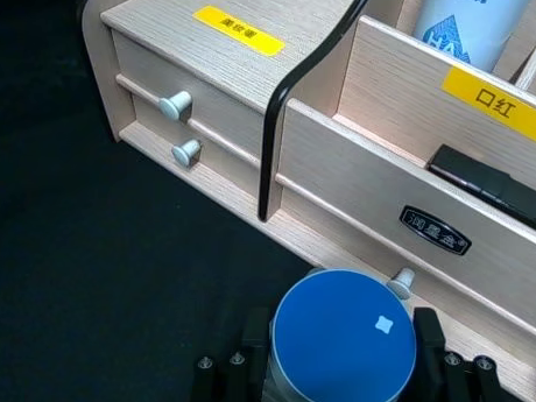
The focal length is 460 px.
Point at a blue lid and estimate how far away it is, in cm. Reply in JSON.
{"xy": [341, 338], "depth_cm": 14.7}
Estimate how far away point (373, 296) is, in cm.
15.6
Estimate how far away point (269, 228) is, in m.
0.25
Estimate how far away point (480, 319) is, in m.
0.21
